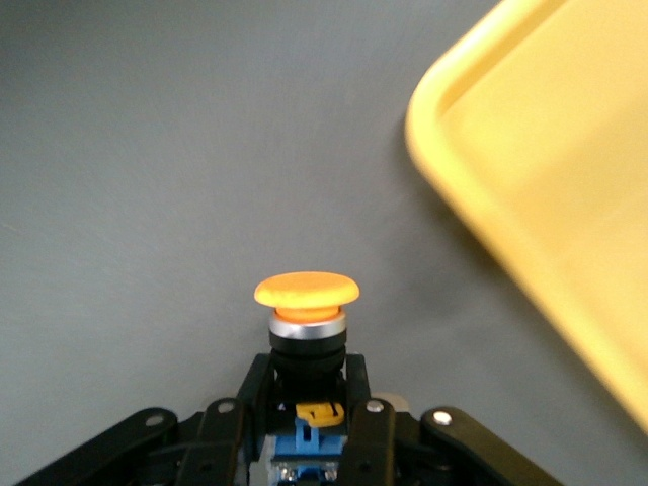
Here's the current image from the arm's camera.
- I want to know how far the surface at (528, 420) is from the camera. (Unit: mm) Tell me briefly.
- That's 281 millimeters.
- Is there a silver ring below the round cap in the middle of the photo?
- Yes, there is.
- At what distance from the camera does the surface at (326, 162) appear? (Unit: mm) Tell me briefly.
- About 249 millimeters.
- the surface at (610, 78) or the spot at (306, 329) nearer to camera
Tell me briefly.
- The closer one is the spot at (306, 329).
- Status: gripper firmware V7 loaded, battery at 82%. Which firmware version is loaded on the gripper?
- The gripper has firmware V7 loaded.
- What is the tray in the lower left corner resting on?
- The tray is in the upper right, not the lower left, and it appears to be over a grey surface.
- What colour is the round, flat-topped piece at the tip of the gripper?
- Orange
